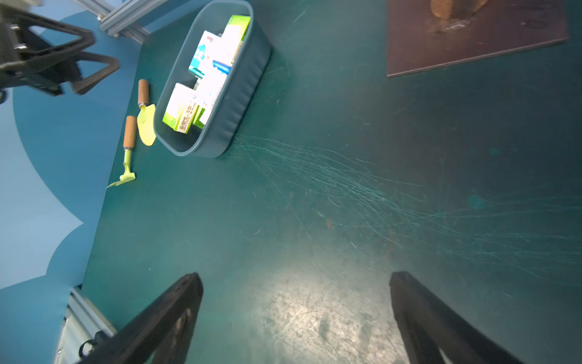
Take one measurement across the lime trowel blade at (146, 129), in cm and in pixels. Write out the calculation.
Physical size ≈ 9.3 cm
Opposite edges: (146, 107), (146, 145)
Size in the image = 145 - 107 = 38 px
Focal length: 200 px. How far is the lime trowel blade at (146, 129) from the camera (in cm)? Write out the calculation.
Depth = focal length × physical size / size in the image = 200 × 9.3 / 38 = 48.9 cm
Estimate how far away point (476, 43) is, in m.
0.209
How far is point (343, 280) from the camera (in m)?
0.230
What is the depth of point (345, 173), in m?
0.252
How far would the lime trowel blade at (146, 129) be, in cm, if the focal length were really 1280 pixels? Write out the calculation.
Depth = focal length × physical size / size in the image = 1280 × 9.3 / 38 = 313.3 cm
